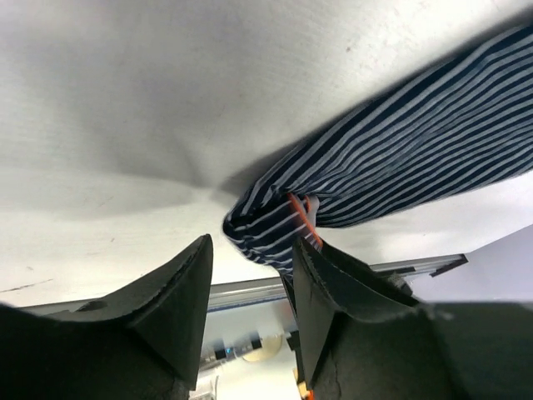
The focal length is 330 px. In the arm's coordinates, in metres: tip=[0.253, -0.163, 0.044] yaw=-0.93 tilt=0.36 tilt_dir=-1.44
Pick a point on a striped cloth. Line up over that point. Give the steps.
Striped cloth: at (448, 133)
Spot straight below the gripper: (241, 203)
Gap right in the picture ≈ 0.113 m
Gap up in the picture ≈ 0.008 m
Picture right, in the arm's axes = (cos(yaw), sin(yaw)) = (cos(-0.93), sin(-0.93)) = (0.598, -0.802)
Picture up, in the arm's axes = (-sin(yaw), cos(yaw)) = (0.802, 0.598)
Move = gap right * picture right + gap up * picture up = 0.113 * (0.598, -0.802) + 0.008 * (0.802, 0.598) = (0.074, -0.086) m
New position = tip + move = (0.253, -0.163) + (0.074, -0.086) = (0.327, -0.249) m
Distance to move = sqrt(0.074^2 + (-0.086)^2) = 0.113 m
Lined up before the move (within 0.02 m)? 0.113 >= 0.02, so no
